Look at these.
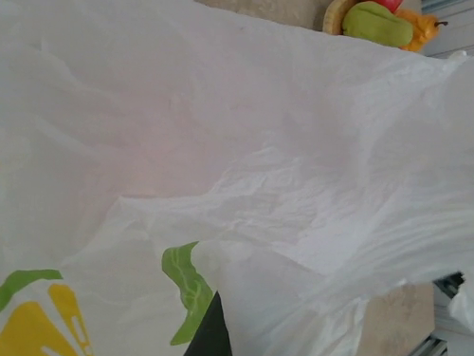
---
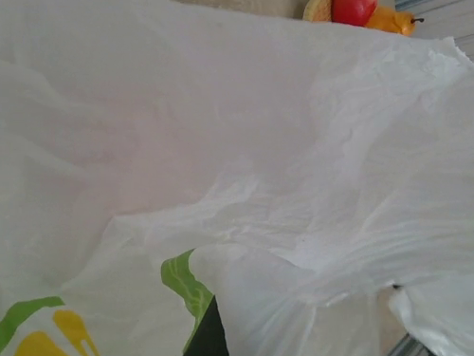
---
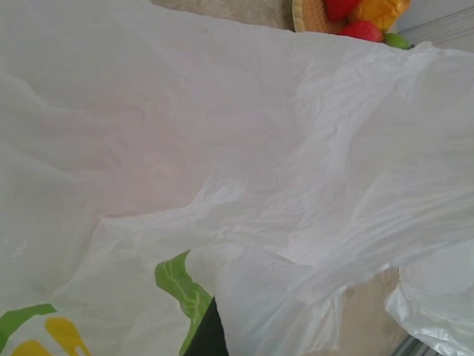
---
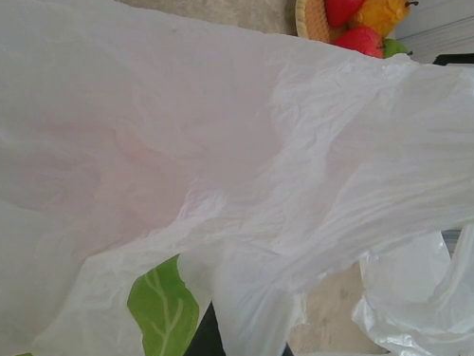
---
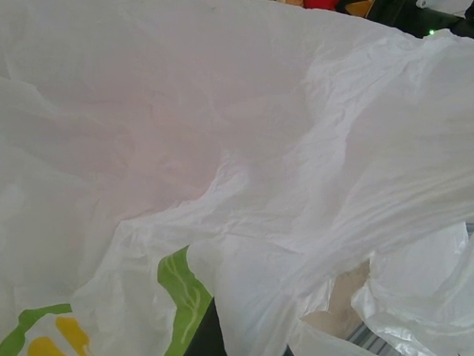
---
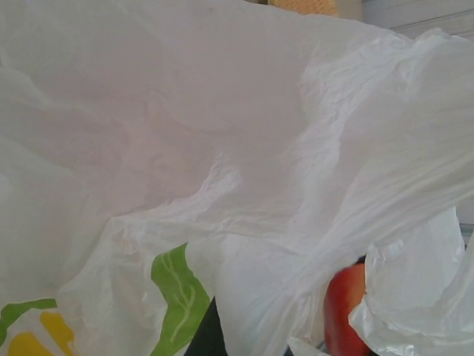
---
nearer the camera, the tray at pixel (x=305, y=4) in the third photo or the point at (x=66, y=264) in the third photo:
The point at (x=66, y=264) in the third photo.
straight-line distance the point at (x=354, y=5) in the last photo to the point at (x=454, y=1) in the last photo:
188 mm.
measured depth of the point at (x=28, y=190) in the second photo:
199 mm.
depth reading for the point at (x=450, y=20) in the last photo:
707 mm.
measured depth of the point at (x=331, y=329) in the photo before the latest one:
549 mm.
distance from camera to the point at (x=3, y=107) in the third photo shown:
194 mm.
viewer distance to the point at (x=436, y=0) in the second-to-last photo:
434 mm.
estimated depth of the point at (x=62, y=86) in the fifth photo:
201 mm.
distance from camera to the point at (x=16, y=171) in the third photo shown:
195 mm.
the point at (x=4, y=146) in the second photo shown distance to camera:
193 mm.
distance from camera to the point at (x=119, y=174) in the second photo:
235 mm.
